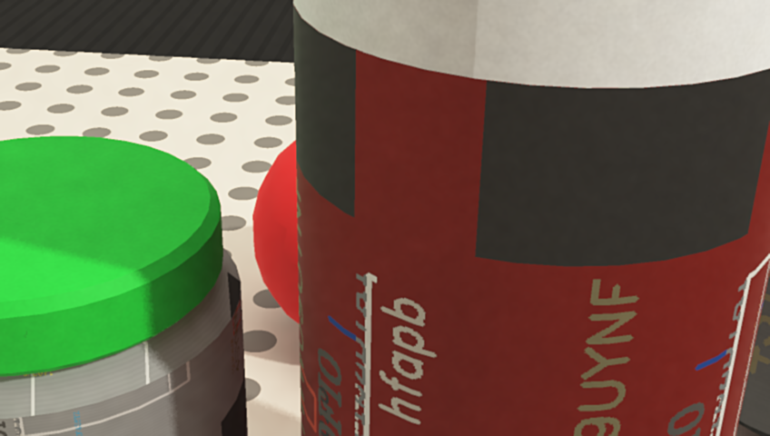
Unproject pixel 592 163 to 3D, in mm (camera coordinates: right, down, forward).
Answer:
(29, -8, 155)

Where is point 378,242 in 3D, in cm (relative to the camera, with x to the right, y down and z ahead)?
(-0.1, 0.4, 17.3)

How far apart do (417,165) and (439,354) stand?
32 mm

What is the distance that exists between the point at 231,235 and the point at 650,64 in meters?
0.305

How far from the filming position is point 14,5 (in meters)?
3.020

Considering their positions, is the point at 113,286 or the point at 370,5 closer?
the point at 370,5

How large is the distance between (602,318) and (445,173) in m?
0.033

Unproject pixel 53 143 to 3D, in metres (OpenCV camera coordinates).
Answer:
(-0.073, -0.016, 0.242)

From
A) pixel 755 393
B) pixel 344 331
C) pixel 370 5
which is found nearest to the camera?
pixel 370 5

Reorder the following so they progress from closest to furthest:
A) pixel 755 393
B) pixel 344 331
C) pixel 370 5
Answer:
pixel 370 5 < pixel 344 331 < pixel 755 393

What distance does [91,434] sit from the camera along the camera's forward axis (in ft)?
0.637

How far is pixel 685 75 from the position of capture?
0.152 meters

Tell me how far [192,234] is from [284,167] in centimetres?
14.1

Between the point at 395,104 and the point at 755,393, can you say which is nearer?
the point at 395,104

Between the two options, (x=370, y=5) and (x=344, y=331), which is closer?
(x=370, y=5)

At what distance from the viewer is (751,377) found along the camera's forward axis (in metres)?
0.320

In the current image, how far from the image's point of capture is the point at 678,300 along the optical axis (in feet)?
0.559

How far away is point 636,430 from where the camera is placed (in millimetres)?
180

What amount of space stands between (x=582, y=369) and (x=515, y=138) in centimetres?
4.1

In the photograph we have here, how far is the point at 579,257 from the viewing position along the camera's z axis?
162mm

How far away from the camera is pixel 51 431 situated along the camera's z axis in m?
0.191

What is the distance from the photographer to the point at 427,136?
16.0 cm

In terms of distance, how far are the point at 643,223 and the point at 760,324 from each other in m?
0.168
